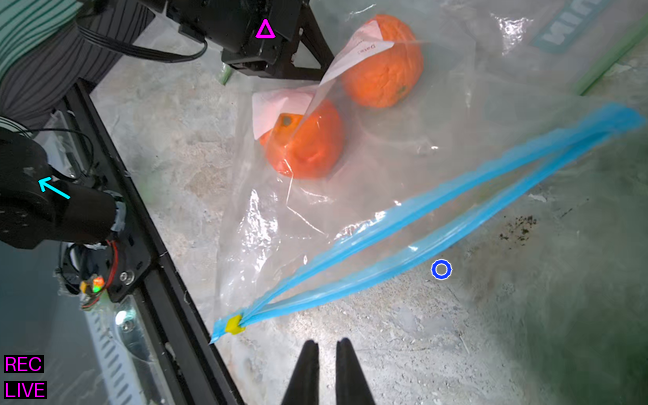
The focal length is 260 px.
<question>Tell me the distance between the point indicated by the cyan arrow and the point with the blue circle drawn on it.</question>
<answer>Just about 14.5 inches.</answer>
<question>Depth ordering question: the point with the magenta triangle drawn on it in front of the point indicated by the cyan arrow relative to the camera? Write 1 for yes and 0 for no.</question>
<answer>1</answer>
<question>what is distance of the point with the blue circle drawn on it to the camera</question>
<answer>It's about 8.3 inches away.</answer>
